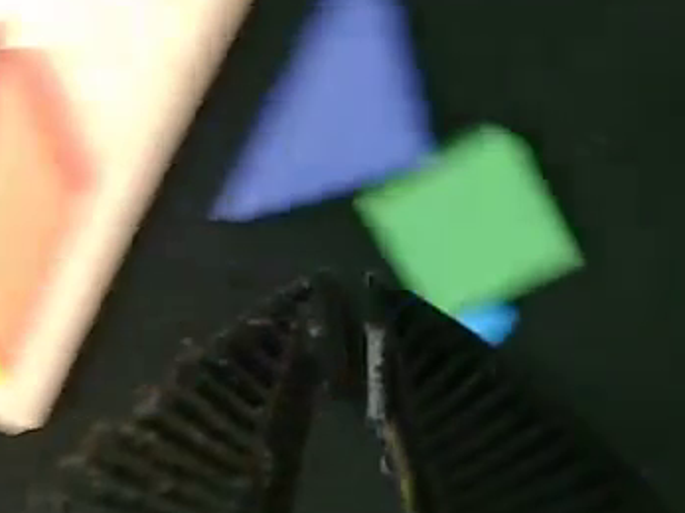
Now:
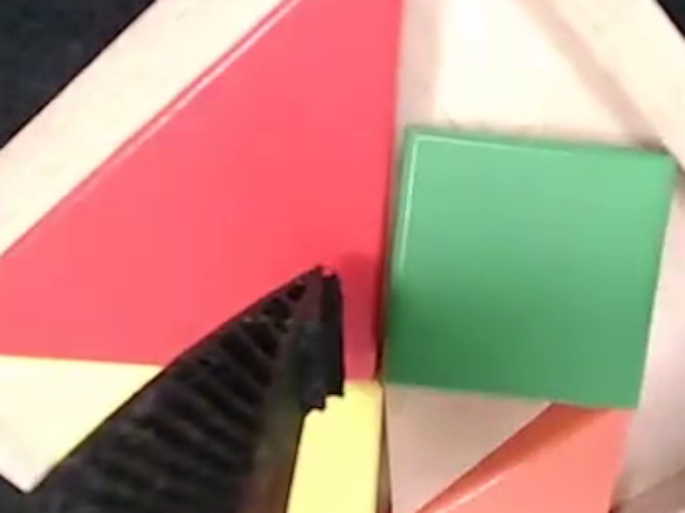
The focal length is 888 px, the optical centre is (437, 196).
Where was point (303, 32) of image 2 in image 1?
out of view
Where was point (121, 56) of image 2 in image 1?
out of view
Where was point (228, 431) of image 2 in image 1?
on the gripper
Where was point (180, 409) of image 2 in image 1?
on the gripper
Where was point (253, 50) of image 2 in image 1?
out of view
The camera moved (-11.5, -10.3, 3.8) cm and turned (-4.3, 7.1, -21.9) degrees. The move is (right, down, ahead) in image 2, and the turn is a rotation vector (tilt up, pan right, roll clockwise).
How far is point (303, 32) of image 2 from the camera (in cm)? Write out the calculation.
Same point in image 1: out of view, so can't triangulate
Depth by eye: about 11.2 cm
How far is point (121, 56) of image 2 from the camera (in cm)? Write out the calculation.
Same point in image 1: out of view, so can't triangulate
Depth by eye: about 11.4 cm
